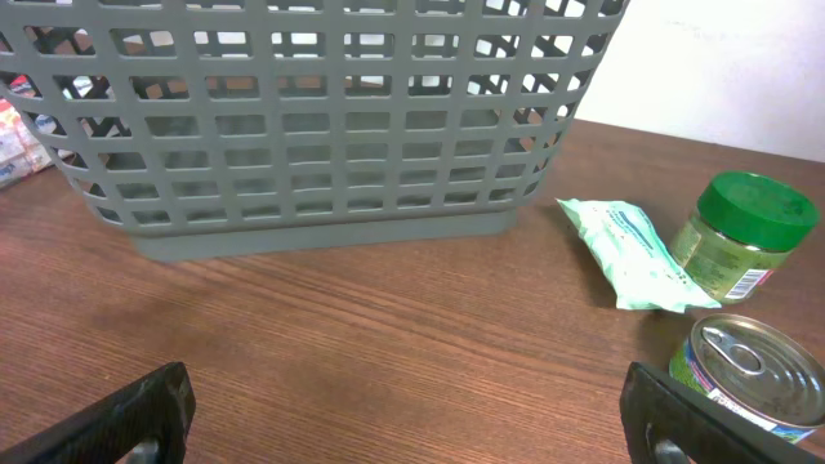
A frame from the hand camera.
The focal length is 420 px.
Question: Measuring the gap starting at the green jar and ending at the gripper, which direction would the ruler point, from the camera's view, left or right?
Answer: left

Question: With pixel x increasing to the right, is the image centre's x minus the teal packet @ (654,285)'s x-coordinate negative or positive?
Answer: negative

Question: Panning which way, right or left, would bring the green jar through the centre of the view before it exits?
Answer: right

